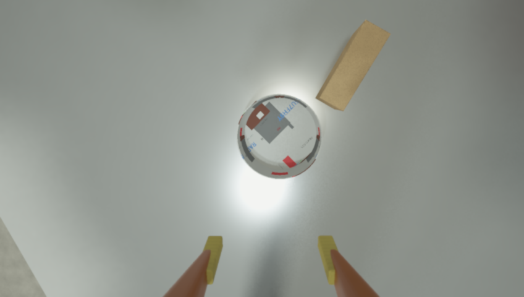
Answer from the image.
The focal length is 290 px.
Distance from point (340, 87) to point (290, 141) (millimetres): 103 mm
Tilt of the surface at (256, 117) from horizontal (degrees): 0°
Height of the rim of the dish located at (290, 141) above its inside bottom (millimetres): 34 mm
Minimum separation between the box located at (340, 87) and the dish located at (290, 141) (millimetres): 12 mm
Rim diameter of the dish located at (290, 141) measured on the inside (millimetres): 97 mm
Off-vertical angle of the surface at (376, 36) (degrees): 90°
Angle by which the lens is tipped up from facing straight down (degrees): 11°
